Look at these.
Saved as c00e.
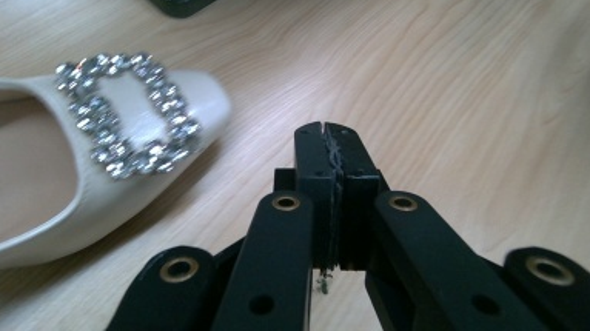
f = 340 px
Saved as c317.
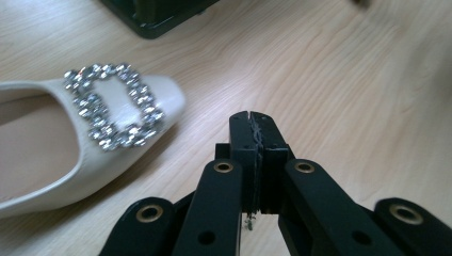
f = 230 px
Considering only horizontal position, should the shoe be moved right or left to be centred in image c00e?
Right
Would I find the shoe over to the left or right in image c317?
Left
